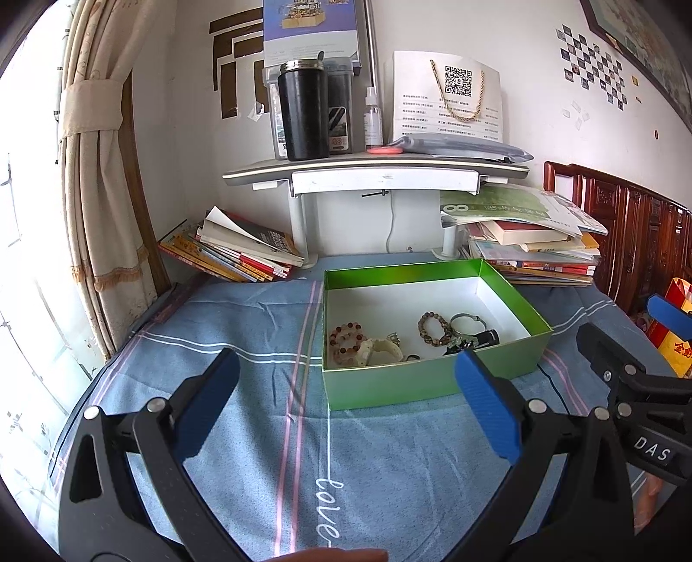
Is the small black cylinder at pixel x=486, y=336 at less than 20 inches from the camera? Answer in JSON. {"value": true}
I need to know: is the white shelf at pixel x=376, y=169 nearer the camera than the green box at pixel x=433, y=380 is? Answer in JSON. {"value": false}
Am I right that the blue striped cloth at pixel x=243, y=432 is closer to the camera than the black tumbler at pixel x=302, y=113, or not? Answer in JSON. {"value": true}
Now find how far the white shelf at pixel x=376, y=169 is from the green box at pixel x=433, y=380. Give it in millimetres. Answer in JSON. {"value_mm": 254}
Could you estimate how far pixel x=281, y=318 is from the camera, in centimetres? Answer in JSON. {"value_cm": 42.9}
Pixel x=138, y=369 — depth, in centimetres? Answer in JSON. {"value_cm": 31.1}
